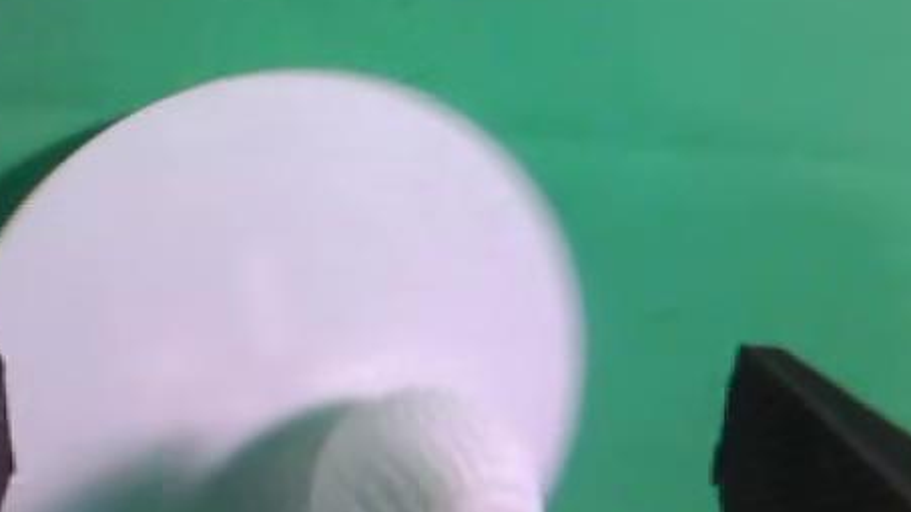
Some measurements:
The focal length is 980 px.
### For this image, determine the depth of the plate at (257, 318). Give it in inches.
7.5 inches

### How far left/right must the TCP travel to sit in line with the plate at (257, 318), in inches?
Left 0.8 inches

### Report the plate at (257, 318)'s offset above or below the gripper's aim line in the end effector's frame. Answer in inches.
Down 1.0 inches

